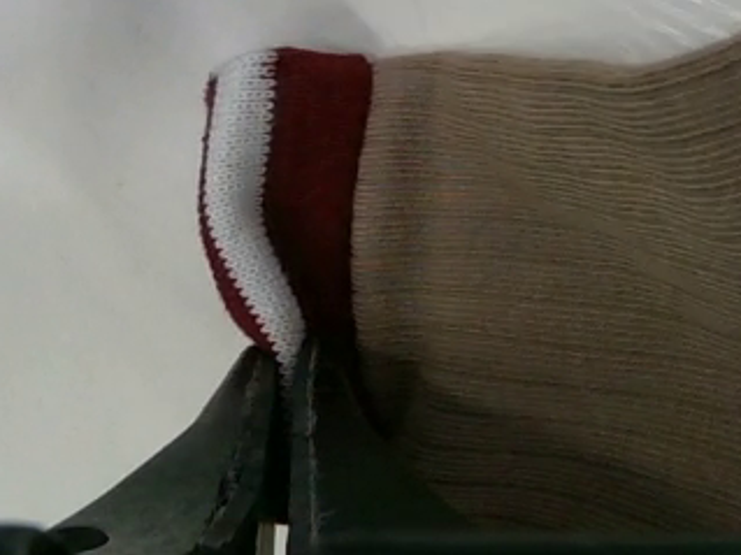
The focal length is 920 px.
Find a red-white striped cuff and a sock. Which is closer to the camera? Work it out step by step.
Red-white striped cuff: at (286, 110), depth: about 13.5 cm
Sock: at (735, 286), depth: about 10.1 cm
Compare the depths: 10.1 < 13.5
Closer: sock
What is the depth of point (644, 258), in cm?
10.8
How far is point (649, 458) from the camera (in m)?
0.11
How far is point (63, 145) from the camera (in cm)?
22.7
